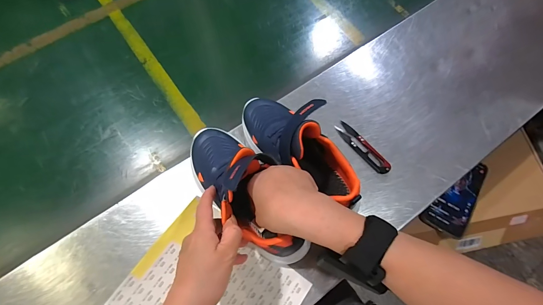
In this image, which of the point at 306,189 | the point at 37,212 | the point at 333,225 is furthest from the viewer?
the point at 37,212

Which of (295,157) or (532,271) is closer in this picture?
(295,157)

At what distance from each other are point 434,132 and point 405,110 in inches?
2.19

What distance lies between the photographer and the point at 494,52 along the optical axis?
0.515m

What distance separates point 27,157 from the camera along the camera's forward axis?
433mm

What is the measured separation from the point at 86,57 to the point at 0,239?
317 mm

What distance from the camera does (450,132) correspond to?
1.507 feet

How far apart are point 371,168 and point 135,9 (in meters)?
0.521

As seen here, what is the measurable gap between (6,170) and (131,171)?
0.571ft

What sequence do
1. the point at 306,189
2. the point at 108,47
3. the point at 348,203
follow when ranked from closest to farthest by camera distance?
the point at 306,189, the point at 348,203, the point at 108,47

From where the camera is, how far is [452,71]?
1.623 ft

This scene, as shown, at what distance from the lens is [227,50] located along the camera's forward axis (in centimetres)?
54.0

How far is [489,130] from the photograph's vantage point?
18.01 inches

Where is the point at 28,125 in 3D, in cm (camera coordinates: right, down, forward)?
(-38.5, -4.3, 45.4)

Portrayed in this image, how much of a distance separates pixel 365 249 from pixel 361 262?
0.037 ft

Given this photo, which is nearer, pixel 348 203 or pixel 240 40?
pixel 348 203

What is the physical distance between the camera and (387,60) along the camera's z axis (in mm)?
500

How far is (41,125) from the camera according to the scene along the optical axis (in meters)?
0.457

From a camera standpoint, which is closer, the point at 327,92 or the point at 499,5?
the point at 327,92

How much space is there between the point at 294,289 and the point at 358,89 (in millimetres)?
321

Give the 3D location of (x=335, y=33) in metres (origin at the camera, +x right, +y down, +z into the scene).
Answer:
(0.123, -0.227, 0.548)

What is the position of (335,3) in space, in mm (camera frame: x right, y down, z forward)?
(129, -299, 578)

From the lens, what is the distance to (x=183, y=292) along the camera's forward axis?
26.6 centimetres
